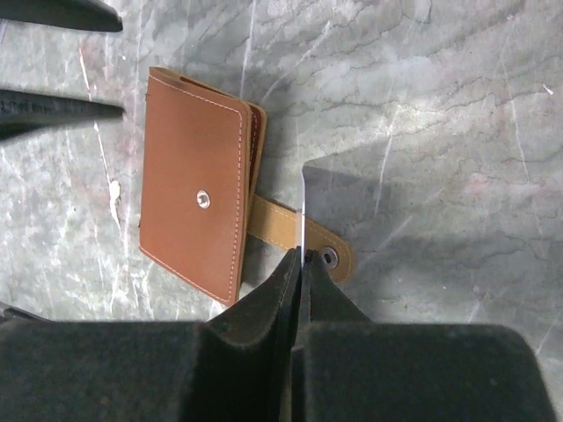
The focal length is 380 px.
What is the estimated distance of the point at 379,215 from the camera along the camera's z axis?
151 mm

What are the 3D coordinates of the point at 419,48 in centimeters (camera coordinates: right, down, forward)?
(4.8, -5.6, 12.7)

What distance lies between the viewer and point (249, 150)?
16.7cm

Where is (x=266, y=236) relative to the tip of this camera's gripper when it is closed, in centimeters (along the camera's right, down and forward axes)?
(-1.6, -0.6, 3.7)

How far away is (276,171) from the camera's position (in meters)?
0.178

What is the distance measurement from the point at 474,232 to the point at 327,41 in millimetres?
91

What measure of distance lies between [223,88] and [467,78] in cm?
11.1

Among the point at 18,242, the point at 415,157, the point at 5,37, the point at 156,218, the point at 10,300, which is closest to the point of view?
the point at 415,157

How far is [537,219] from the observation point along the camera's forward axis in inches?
4.62

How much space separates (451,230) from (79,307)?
32.0 cm

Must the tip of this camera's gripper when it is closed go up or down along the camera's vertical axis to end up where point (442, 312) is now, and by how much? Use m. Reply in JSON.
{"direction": "down", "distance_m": 0.022}

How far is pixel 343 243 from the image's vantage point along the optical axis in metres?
0.163

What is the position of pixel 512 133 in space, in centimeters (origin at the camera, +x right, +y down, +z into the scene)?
(7.5, -2.5, 11.6)

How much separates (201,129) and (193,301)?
114 millimetres

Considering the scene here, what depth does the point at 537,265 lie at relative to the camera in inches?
4.74

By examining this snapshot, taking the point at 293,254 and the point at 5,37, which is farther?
the point at 5,37

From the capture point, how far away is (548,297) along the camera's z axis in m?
0.121

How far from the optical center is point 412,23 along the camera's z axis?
127 millimetres

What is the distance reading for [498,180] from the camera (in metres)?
0.122

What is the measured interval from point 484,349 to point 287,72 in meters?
0.149

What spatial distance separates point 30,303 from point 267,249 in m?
0.335

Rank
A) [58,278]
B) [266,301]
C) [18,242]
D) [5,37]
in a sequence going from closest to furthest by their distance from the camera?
[266,301] < [5,37] < [58,278] < [18,242]

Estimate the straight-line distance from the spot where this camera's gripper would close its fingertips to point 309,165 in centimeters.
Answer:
4.2

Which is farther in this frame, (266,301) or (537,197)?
(537,197)

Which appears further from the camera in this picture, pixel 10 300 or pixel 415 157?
pixel 10 300

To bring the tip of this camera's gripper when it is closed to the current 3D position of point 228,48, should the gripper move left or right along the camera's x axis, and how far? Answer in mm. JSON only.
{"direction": "left", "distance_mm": 33}

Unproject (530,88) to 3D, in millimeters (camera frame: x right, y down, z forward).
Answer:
(77, -38, 110)
